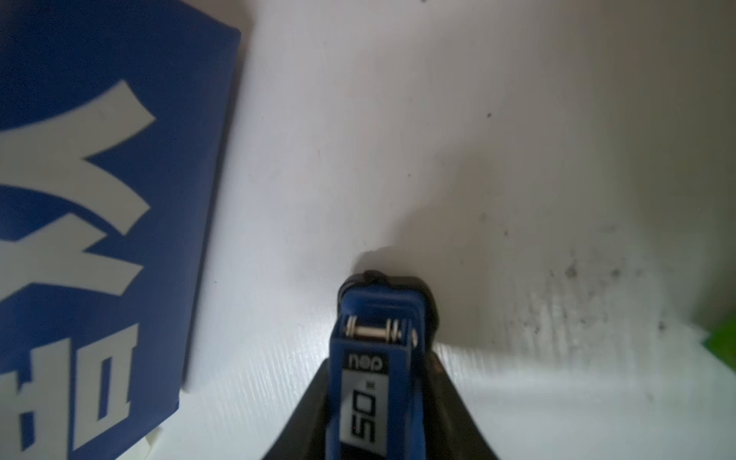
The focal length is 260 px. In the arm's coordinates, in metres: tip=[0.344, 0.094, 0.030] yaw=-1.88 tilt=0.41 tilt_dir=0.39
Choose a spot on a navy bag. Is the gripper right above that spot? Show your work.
Navy bag: at (116, 74)
Spot straight below the gripper: (375, 371)
Error right in the image ≈ -0.071 m
Error up in the image ≈ 0.094 m
Image right, in the arm's axes = (cos(yaw), sin(yaw)) = (cos(-1.88), sin(-1.88)) = (-0.304, -0.953)
Image up, in the arm's axes = (-sin(yaw), cos(yaw)) = (0.953, -0.304)
Move = error right * image right + error up * image up = -0.071 * (-0.304, -0.953) + 0.094 * (0.953, -0.304) = (0.111, 0.039) m
New position = tip + move = (0.344, 0.094) + (0.111, 0.039) = (0.455, 0.133) m
Length of the move = sqrt(0.111^2 + 0.039^2) = 0.118 m
Lined up (within 0.02 m)? 0.118 >= 0.02, so no
